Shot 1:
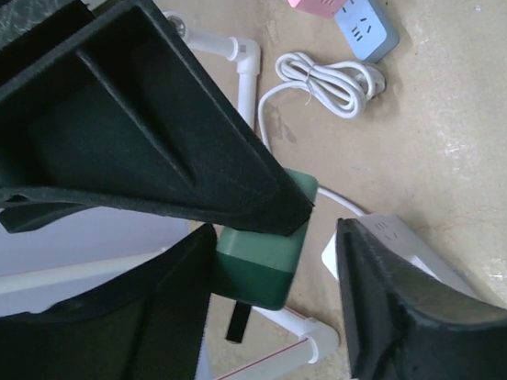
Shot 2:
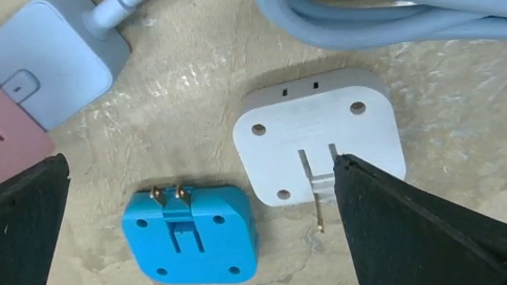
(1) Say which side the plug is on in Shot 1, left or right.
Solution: right
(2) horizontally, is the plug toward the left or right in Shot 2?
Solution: left
